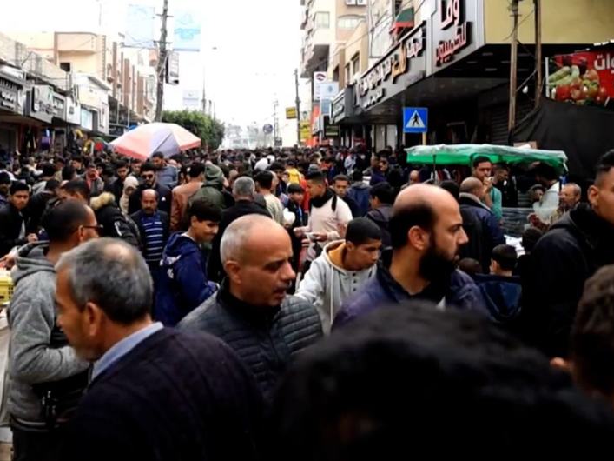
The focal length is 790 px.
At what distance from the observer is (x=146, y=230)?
7.94m

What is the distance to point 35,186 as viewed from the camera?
11103mm

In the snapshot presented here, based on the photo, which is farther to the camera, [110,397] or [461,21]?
[461,21]

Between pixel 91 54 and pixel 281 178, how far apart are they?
4721 centimetres

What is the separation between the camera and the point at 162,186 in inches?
423

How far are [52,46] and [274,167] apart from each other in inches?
1875

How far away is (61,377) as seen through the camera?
11.1 feet

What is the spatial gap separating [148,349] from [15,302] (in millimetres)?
1512

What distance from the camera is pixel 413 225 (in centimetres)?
336

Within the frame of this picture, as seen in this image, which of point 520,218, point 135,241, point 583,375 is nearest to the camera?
point 583,375

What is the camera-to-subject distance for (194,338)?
232 cm

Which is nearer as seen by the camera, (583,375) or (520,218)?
(583,375)

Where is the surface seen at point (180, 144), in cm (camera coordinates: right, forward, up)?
(-257, 1586, 173)

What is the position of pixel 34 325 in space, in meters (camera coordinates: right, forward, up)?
(-1.19, 3.37, -0.41)

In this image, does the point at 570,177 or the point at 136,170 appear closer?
the point at 570,177

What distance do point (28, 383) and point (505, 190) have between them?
9469 millimetres

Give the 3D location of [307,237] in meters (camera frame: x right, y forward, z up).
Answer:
(0.00, 7.20, -0.07)

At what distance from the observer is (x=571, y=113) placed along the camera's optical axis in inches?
439

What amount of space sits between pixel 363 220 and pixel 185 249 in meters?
1.30

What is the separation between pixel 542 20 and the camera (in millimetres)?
14283

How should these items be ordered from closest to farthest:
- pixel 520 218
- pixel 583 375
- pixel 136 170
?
1. pixel 583 375
2. pixel 520 218
3. pixel 136 170

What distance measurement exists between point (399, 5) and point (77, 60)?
28.9 meters

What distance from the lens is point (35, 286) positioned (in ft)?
11.3
